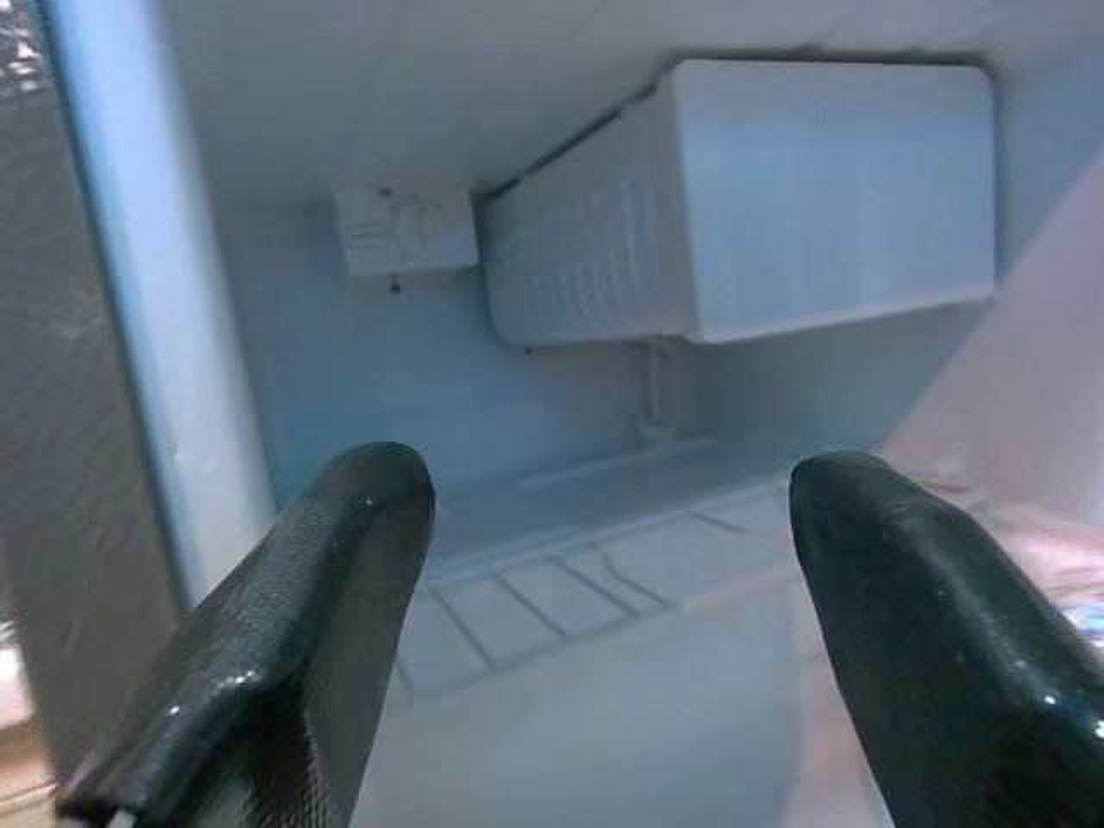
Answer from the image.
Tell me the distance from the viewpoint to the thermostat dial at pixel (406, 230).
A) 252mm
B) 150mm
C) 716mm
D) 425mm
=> D) 425mm
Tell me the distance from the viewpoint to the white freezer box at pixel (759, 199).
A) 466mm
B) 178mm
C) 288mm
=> C) 288mm
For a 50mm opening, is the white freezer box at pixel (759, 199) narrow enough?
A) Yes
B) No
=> B) No
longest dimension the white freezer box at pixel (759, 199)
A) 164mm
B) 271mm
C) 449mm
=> B) 271mm
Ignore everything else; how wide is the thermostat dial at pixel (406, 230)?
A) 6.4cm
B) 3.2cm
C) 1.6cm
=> B) 3.2cm
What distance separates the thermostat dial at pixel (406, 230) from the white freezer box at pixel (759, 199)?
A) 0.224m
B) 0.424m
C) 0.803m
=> A) 0.224m
